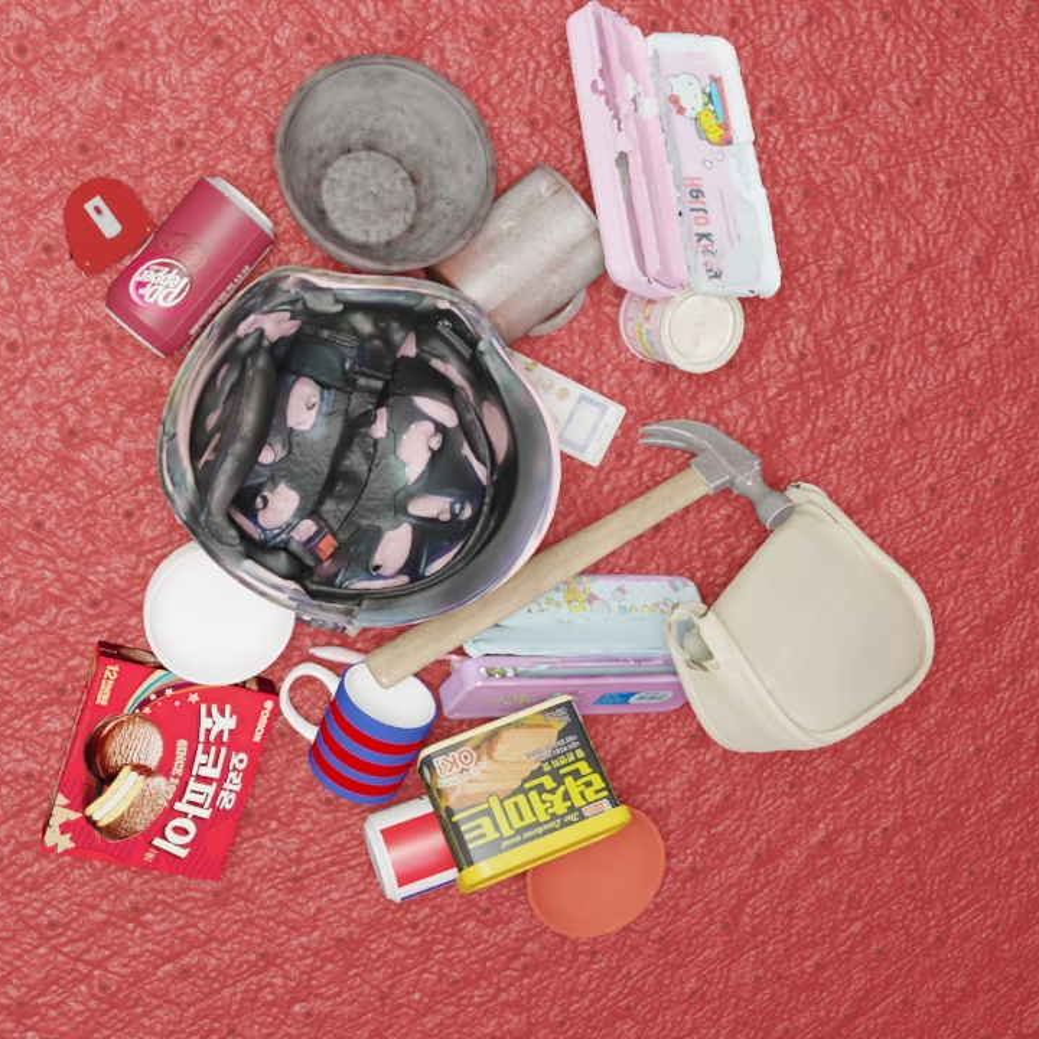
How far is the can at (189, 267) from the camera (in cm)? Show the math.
Edges: (247, 198), (132, 335)
Actual size ≈ 11.9 cm
Apparent size = √((247 - 132)² + (335 - 198)²) = 179 px
Focal length ≈ 1320 px
Depth = focal length × actual size / apparent size = 1320 × 11.9 / 179 = 87.8 cm
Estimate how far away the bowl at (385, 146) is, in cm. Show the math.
Edges: (275, 163), (494, 163)
Actual size ≈ 14.6 cm
Apparent size = 494 - 275 = 219 px
Depth = focal length × actual size / apparent size = 1320 × 14.6 / 219 = 88.0 cm
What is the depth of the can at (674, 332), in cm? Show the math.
Edges: (618, 320), (743, 338)
Actual size ≈ 9.2 cm
Apparent size = √((743 - 618)² + (338 - 320)²) = 126 px
Depth = focal length × actual size / apparent size = 1320 × 9.2 / 126 = 96.4 cm
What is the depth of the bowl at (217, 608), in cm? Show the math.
Edges: (151, 576), (273, 663)
Actual size ≈ 10.7 cm
Apparent size = √((273 - 151)² + (663 - 576)²) = 150 px
Depth = focal length × actual size / apparent size = 1320 × 10.7 / 150 = 94.2 cm
